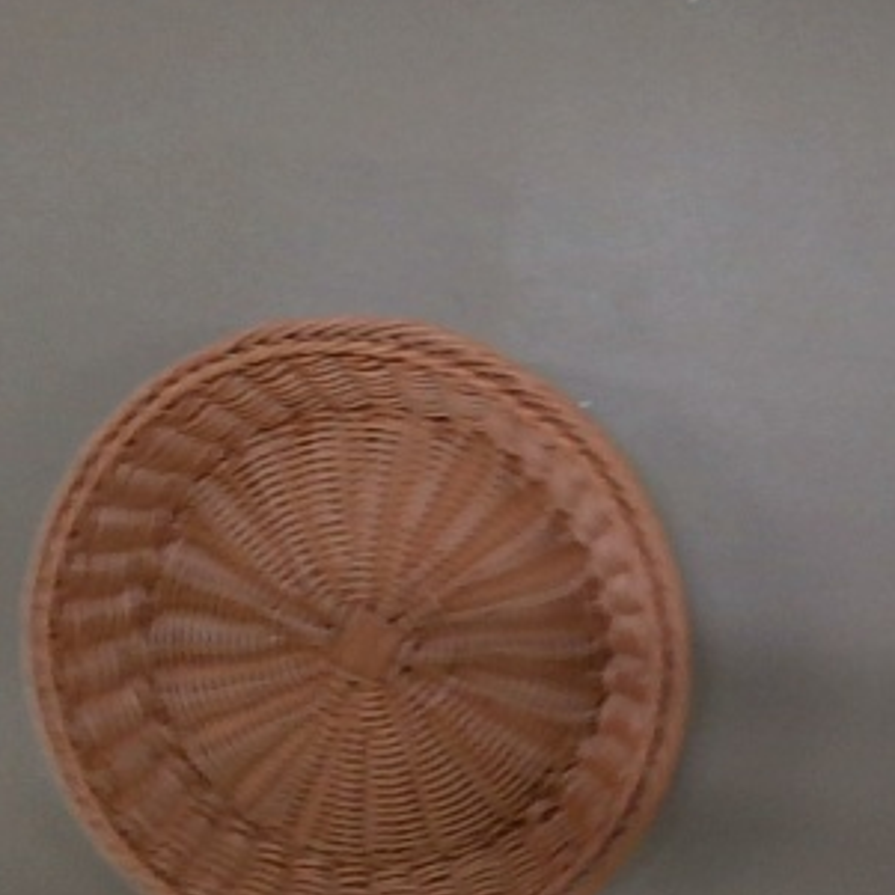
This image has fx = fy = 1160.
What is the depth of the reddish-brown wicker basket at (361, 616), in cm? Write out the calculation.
Actual size ≈ 28.9 cm
Edge pixels: (59, 498), (657, 797)
Apparent size = √((657 − 59)² + (797 − 498)²) = 669 px
Distance = focal length × actual size / apparent size = 1160 × 28.9 / 669 = 50.1 cm
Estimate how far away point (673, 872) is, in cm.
55.9
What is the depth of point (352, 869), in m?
0.550
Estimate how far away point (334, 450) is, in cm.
52.8
